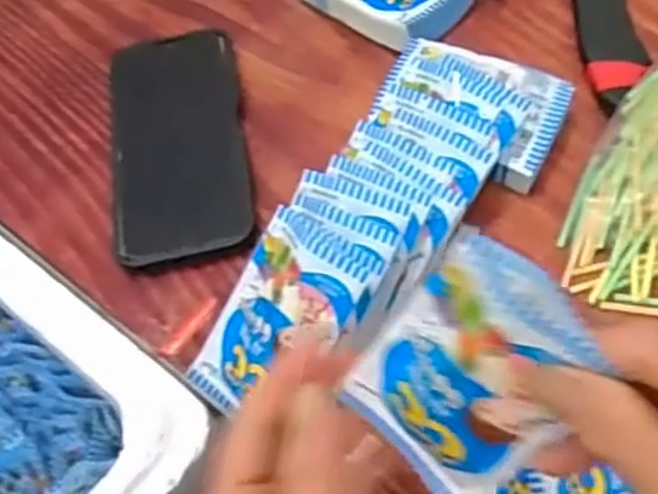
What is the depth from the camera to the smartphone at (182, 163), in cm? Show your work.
Edges: (162, 38), (189, 258)
Real span across the line of sight ≈ 13.4 cm
Span in the image = √((189 - 162)² + (258 - 38)²) = 222 px
Focal length ≈ 810 px
Depth = focal length × real span / span in the image = 810 × 13.4 / 222 = 48.9 cm
